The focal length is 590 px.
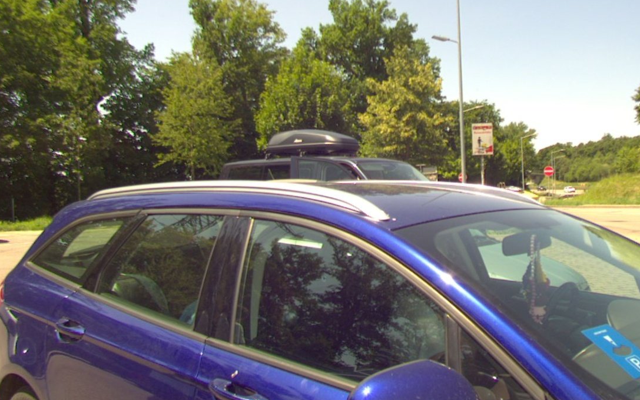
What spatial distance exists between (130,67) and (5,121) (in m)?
16.1

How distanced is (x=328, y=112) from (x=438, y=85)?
12021mm

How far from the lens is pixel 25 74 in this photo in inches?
1044

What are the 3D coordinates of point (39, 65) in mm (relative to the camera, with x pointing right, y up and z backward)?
(-12813, 6049, -28123)

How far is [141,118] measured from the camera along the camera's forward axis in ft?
124

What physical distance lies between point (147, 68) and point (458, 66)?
26.3 metres

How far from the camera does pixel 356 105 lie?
6842 cm

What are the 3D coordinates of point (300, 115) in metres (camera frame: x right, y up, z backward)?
(-1.06, 4.86, -34.74)

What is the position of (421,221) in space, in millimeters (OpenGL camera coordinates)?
(441, -91, -2493)

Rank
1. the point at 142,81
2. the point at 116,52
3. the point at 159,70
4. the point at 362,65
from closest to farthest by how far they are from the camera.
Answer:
1. the point at 116,52
2. the point at 142,81
3. the point at 159,70
4. the point at 362,65

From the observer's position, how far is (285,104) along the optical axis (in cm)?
3519

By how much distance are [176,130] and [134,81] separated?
1051 centimetres

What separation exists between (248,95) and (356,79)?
2793cm

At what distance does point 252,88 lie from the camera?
50476 mm

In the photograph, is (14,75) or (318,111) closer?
(14,75)

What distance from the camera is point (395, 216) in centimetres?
250

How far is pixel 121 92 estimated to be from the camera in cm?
3992

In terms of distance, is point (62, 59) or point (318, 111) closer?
point (62, 59)

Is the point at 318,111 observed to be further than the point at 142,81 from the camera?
No

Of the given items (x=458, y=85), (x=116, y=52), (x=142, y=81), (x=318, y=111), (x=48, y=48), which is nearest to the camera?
(x=458, y=85)

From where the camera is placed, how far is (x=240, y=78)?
149ft

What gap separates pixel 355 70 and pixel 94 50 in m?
40.8

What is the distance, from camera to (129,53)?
44.1m
